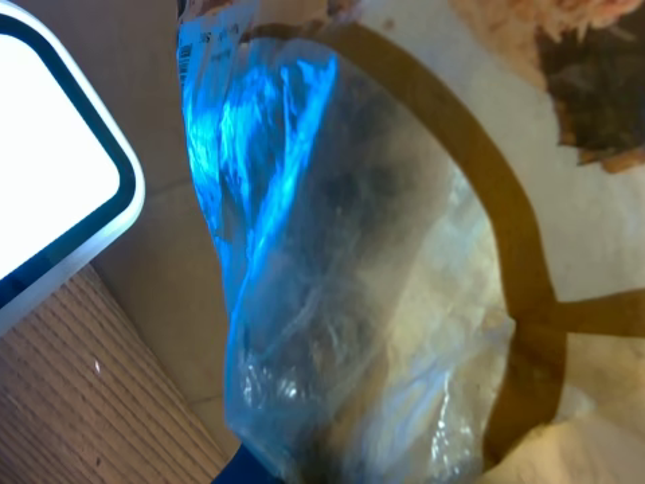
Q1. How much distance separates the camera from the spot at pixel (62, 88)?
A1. about 15.7 centimetres

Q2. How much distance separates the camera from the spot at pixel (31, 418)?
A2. about 20.3 centimetres

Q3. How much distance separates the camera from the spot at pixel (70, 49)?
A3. about 22.4 centimetres

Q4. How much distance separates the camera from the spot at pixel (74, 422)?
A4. about 22.1 centimetres

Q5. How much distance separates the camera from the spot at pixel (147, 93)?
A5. about 22.9 centimetres

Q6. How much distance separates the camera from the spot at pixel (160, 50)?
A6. about 22.0 centimetres

